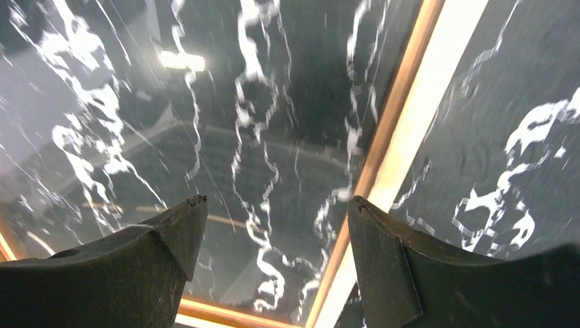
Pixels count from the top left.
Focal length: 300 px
- Along the viewing direction, how far away is the spot at (484, 160)?
- About 16.6 centimetres.
- Along the viewing direction, how far away is the spot at (377, 203)?
- About 17.0 centimetres.
- Along the viewing direction, how far away is the spot at (427, 137)?
- About 16.4 centimetres.
- Along the viewing direction, how far away is the spot at (124, 159)?
- About 20.7 centimetres.
- Along the viewing direction, how far away is the spot at (420, 113)?
- About 13.6 centimetres.
- Along the viewing direction, how far away is the spot at (375, 99)?
- About 15.7 centimetres.
